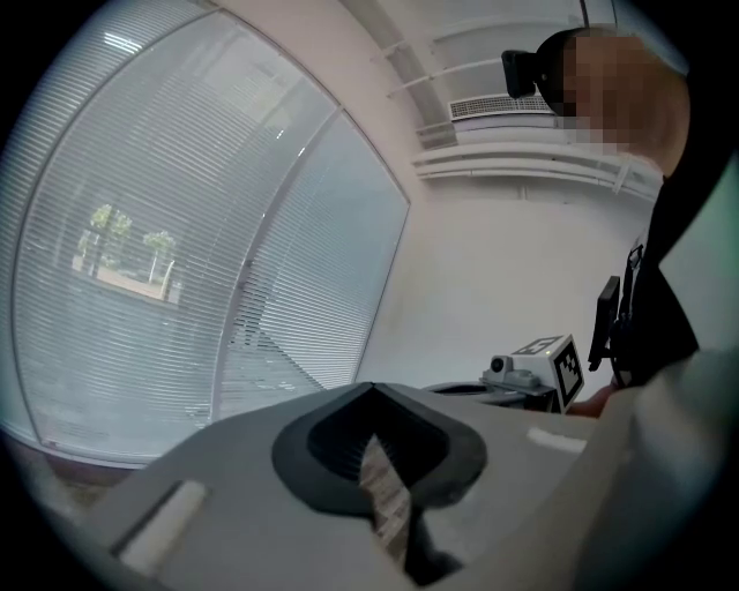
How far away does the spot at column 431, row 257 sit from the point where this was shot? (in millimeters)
approximately 1558 mm

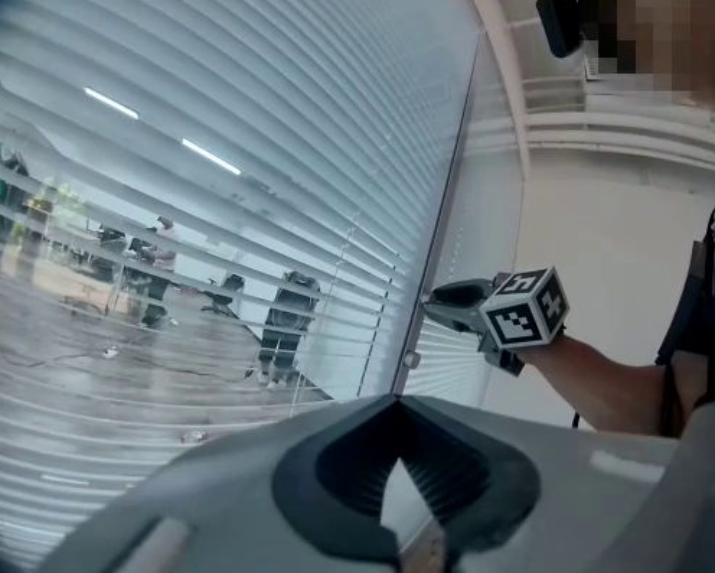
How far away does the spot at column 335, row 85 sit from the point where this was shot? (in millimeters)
approximately 208 mm

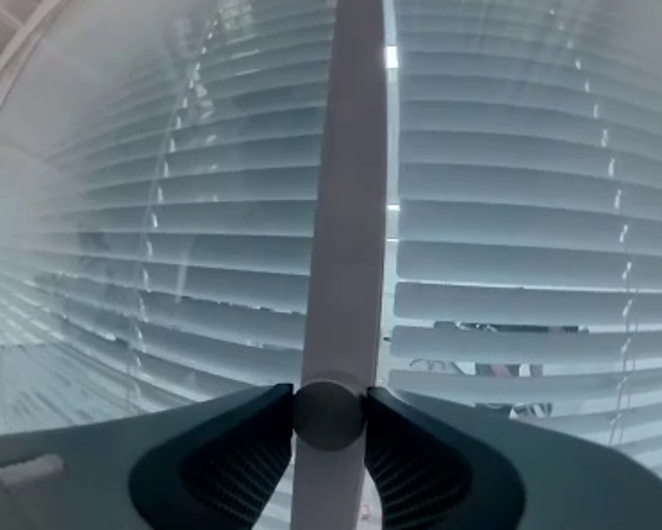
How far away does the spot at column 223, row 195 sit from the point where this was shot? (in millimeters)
approximately 182 mm

